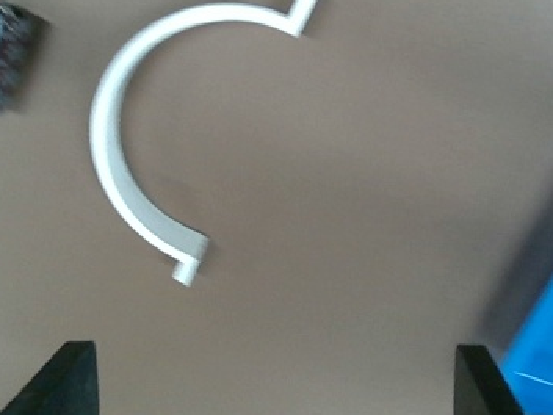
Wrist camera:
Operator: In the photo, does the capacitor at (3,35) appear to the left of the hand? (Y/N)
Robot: Y
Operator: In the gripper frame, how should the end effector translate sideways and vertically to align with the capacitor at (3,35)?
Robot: left: 160 millimetres and up: 109 millimetres
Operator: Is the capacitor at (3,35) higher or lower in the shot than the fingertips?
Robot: higher
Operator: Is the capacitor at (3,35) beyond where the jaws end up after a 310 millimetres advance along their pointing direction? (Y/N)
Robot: N
